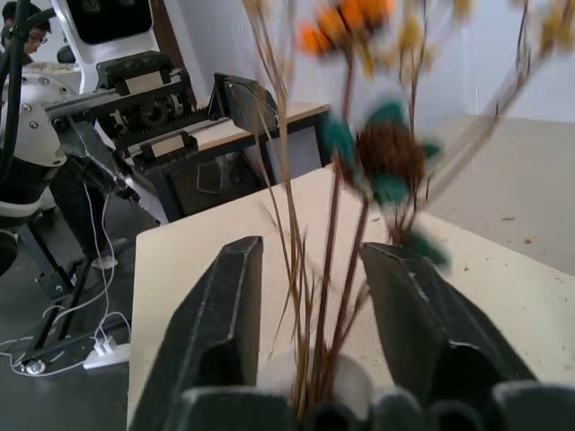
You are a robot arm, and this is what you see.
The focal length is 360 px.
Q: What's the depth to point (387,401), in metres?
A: 0.050 m.
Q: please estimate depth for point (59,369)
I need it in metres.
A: 1.313 m.
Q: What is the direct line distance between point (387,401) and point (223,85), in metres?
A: 0.185 m.
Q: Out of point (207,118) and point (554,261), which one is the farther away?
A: Point (554,261).
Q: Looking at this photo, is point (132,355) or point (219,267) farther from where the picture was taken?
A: Point (132,355).
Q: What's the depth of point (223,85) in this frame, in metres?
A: 0.199 m.
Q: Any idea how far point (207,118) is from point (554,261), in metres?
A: 0.365 m.
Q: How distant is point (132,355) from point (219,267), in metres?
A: 0.351 m.
